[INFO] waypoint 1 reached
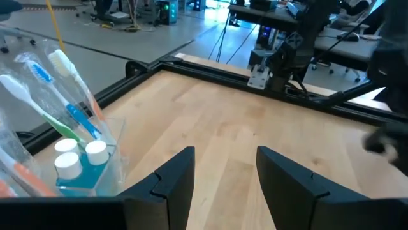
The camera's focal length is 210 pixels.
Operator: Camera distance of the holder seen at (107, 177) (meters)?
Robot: 0.25
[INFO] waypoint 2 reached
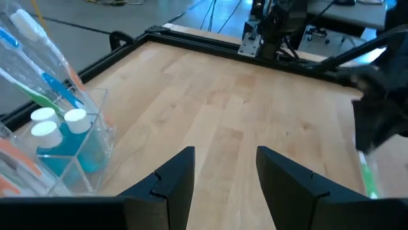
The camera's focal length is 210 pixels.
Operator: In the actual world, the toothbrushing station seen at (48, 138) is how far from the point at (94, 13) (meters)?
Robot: 3.71
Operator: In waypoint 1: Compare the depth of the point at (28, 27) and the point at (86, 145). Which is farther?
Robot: point at (28, 27)
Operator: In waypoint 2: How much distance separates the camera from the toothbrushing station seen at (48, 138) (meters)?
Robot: 0.21
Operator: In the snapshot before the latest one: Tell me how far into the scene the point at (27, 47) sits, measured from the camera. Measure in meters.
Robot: 2.70
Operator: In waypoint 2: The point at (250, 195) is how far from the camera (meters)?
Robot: 0.28
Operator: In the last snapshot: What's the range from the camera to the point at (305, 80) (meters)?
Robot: 0.54
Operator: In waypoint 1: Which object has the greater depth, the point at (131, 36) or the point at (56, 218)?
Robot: point at (131, 36)
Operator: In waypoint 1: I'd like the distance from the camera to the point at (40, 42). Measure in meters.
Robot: 2.85
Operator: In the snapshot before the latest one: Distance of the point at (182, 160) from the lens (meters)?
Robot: 0.09
